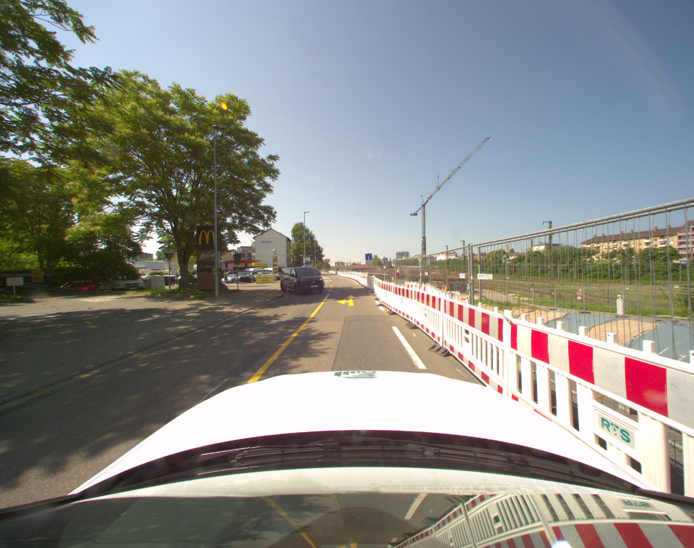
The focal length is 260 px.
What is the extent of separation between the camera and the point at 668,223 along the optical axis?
1.75 m

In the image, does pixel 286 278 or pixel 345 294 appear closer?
pixel 345 294

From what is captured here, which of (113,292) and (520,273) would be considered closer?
(520,273)

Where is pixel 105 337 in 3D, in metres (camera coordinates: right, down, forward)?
(-6.14, 1.59, 6.47)

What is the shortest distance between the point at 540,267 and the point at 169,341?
7.70 m

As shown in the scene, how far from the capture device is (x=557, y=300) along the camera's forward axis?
23.7 m

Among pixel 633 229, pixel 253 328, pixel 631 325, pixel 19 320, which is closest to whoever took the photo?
pixel 633 229

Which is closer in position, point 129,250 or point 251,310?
point 251,310

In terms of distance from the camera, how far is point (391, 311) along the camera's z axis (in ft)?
30.1

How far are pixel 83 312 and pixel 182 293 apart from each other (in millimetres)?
5454

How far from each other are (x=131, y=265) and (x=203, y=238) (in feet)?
27.4

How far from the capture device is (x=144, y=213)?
55.1ft

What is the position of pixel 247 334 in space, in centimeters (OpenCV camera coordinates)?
(-274, 159, 679)

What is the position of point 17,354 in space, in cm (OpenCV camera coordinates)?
(-652, 159, 506)

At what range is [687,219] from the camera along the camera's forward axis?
1.65 m

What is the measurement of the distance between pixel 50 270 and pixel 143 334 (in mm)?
22405

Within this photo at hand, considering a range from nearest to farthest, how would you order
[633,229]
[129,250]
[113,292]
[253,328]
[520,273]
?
[633,229] < [520,273] < [253,328] < [113,292] < [129,250]

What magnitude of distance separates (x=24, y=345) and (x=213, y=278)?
11572 mm

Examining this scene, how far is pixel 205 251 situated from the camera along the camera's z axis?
16934 mm

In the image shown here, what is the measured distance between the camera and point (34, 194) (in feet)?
23.0

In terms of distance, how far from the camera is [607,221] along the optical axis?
2.43 m

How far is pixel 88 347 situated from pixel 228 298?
9553mm

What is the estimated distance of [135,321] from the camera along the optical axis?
8381mm
